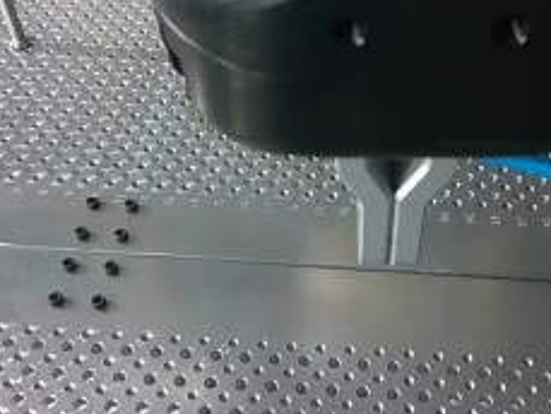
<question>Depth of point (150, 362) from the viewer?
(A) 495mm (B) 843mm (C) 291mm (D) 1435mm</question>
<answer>A</answer>
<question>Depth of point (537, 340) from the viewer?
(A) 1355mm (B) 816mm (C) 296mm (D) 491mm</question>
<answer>D</answer>
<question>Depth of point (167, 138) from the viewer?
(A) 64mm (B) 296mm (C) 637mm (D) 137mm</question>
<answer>C</answer>
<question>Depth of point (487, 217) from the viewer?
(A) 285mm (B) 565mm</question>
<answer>B</answer>
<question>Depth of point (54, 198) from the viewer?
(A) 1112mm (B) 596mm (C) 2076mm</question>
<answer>B</answer>
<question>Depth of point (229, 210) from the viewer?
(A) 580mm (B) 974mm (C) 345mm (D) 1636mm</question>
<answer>A</answer>
